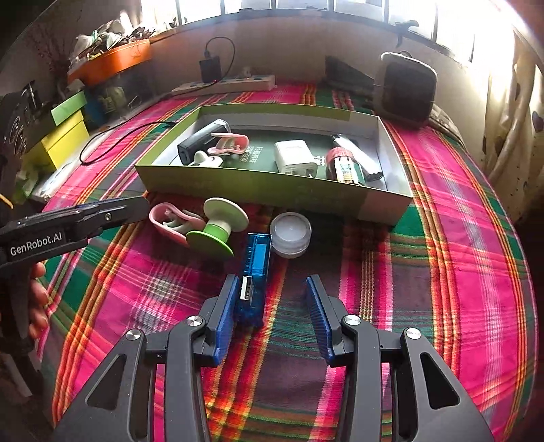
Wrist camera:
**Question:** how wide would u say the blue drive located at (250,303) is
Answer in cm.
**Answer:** 1.4 centimeters

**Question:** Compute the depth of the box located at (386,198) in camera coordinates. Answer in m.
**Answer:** 0.133 meters

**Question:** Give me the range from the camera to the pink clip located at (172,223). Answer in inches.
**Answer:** 5.8 inches

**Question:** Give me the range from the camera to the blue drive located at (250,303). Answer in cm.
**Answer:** 10.3 centimeters

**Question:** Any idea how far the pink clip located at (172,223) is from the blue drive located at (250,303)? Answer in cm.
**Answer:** 8.8 centimeters

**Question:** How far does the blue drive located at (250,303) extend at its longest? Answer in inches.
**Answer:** 2.2 inches

